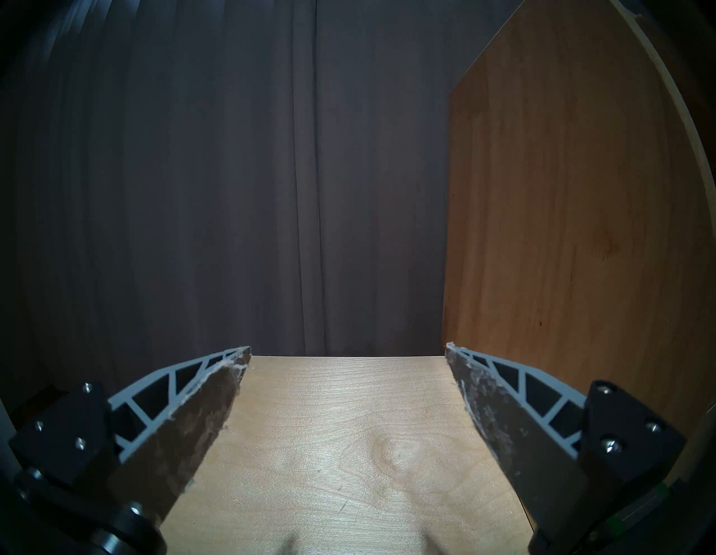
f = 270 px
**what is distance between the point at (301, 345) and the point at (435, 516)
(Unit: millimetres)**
~871 millimetres

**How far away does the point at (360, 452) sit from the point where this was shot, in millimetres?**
~250 millimetres

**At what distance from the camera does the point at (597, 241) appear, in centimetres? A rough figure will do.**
~13 centimetres

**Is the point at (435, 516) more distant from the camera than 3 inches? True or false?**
True

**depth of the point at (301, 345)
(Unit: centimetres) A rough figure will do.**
~101 centimetres

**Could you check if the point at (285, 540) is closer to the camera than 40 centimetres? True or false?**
True

